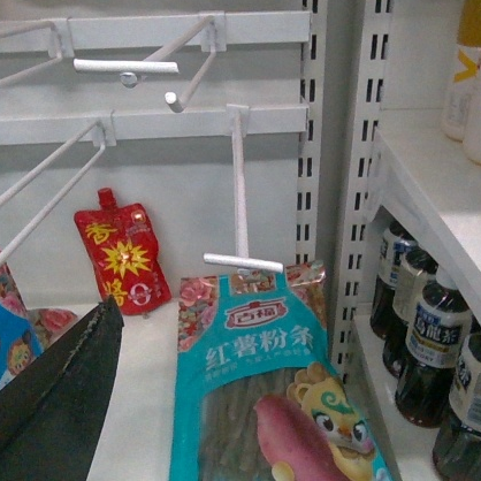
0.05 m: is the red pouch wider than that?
Yep.

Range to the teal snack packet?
0.461 m.

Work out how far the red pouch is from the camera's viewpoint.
0.598 m.

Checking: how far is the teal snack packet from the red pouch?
0.256 m.

